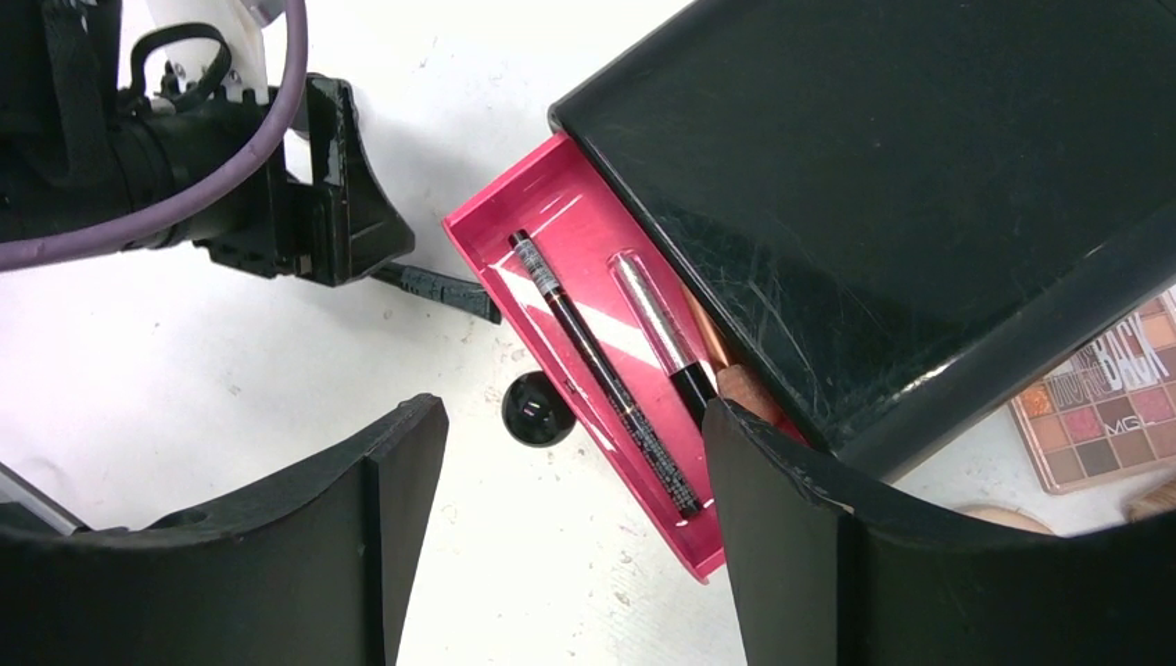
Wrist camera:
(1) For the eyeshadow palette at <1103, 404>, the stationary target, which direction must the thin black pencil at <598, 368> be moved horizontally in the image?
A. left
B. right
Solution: B.
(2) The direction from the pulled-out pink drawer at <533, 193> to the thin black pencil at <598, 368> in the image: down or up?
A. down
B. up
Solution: A.
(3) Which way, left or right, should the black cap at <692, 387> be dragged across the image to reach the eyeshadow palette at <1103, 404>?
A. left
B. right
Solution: B.
